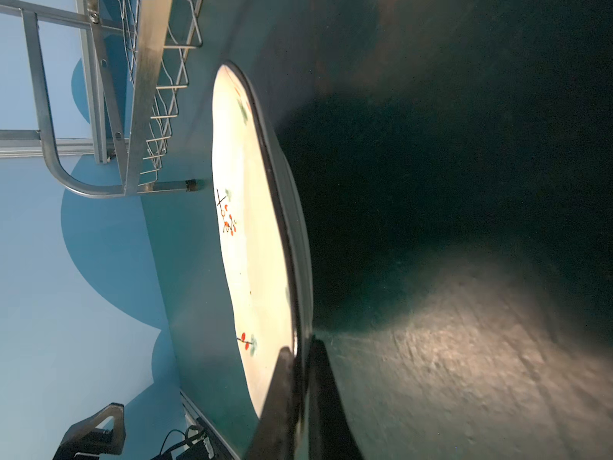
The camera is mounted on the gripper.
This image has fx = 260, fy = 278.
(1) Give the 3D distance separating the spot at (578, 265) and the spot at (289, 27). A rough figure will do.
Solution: 18 centimetres
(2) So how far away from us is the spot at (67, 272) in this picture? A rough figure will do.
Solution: 67 centimetres
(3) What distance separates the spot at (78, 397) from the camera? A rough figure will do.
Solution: 65 centimetres
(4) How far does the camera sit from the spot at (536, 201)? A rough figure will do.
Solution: 9 centimetres
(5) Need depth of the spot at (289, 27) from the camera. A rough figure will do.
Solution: 16 centimetres
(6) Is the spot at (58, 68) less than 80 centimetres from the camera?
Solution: yep
